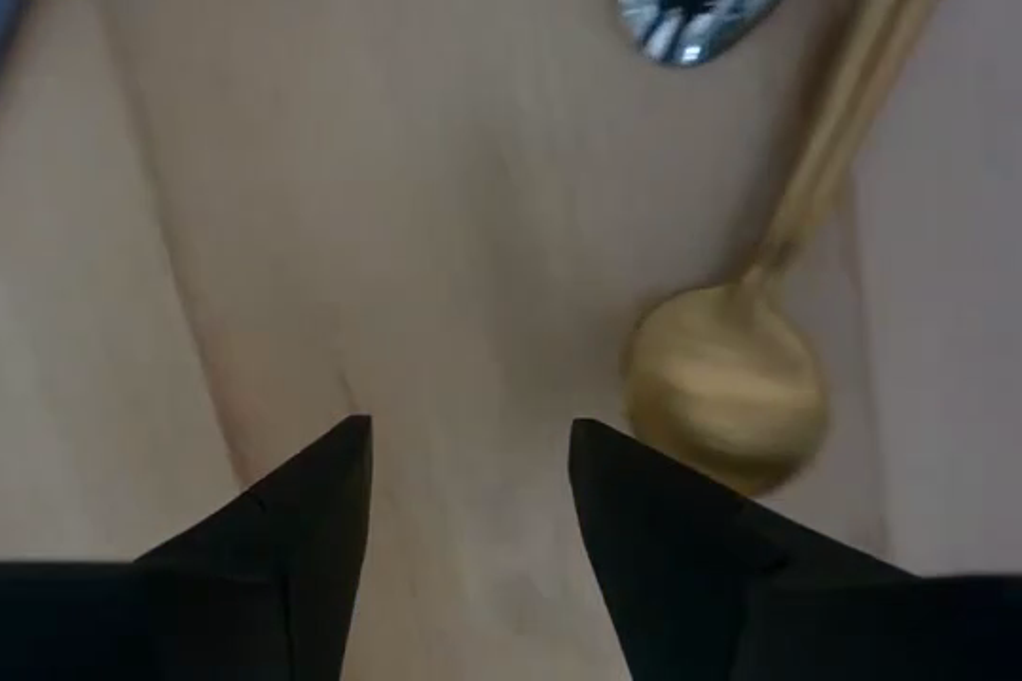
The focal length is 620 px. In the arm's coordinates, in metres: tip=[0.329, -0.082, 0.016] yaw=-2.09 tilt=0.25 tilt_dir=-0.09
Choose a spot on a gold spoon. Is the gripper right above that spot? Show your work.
Gold spoon: pixel (721, 370)
Where the gripper would land: (484, 420)
Gap right in the picture: about 0.044 m
Gap up in the picture: about 0.015 m
Picture right, in the arm's axes = (cos(yaw), sin(yaw)) = (cos(-2.09), sin(-2.09)) = (-0.496, -0.868)
Picture up, in the arm's axes = (-sin(yaw), cos(yaw)) = (0.868, -0.496)
Move = gap right * picture right + gap up * picture up = 0.044 * (-0.496, -0.868) + 0.015 * (0.868, -0.496) = (-0.009, -0.046) m
Goal = tip + move = (0.329, -0.082) + (-0.009, -0.046) = (0.320, -0.128) m
Distance to move = sqrt((-0.009)^2 + (-0.046)^2) = 0.047 m
Lined up (within 0.02 m)? 0.047 >= 0.02, so no
